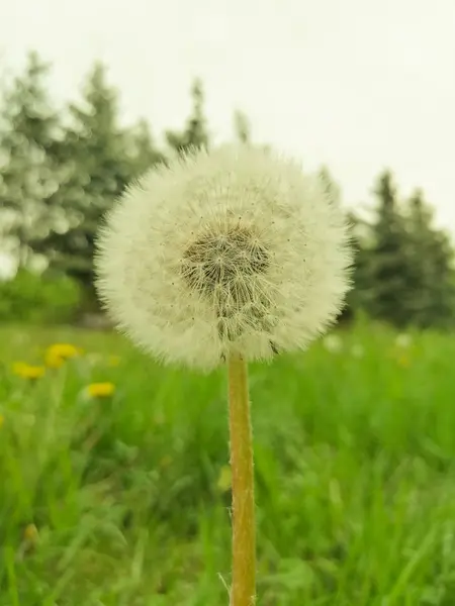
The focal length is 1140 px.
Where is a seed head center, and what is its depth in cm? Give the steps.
Position in the image: (223, 261)
Endpoints: (182, 273), (266, 248)
Apparent size = √((266 − 182)² + (273 − 248)²) = 88 px
Real size ≈ 1.7 cm
Distance from the camera = focal length × real size / apparent size = 1140 × 1.7 / 88 = 22.0 cm
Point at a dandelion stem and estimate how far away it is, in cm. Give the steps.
Position in the image: (242, 486)
Endpoints: (238, 357), (246, 605)
Apparent size = √((246 − 238)² + (605 − 357)²) = 248 px
Real size ≈ 4.6 cm
Distance from the camera = focal length × real size / apparent size = 1140 × 4.6 / 248 = 21.1 cm
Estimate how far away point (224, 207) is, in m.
0.22
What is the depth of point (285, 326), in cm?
22.4
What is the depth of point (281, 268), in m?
0.23
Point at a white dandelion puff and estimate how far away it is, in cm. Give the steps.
Position in the image: (223, 259)
Endpoints: (98, 275), (347, 242)
Apparent size = √((347 − 98)² + (275 − 242)²) = 251 px
Real size ≈ 5.0 cm
Distance from the camera = focal length × real size / apparent size = 1140 × 5.0 / 251 = 22.7 cm
